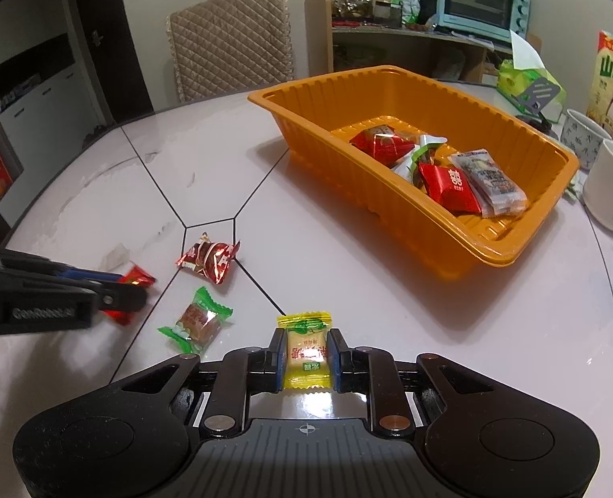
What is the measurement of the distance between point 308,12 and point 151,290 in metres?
1.20

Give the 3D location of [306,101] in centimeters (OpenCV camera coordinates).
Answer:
(0.0, -16.3, 30.2)

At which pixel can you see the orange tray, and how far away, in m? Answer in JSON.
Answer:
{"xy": [459, 228], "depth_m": 0.137}

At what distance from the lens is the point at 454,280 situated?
0.20 meters

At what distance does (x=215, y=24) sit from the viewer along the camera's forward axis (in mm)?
790

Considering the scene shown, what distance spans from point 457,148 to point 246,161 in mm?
241

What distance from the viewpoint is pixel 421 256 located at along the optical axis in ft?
0.68

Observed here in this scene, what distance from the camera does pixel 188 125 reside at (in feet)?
1.31

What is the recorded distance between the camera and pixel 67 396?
0.15 meters

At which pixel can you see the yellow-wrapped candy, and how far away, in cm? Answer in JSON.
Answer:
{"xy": [306, 354], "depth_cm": 13.6}

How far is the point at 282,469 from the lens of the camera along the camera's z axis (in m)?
0.04

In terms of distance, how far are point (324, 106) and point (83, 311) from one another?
0.31 metres

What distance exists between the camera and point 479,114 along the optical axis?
263 mm

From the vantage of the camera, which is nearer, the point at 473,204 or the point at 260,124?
the point at 473,204

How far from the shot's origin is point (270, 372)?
0.09 m

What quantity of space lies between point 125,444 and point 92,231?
30.3 cm

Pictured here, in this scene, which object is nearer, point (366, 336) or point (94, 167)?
point (366, 336)

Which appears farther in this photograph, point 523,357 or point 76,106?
point 76,106

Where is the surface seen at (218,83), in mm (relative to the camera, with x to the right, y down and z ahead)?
(-321, -613, 945)
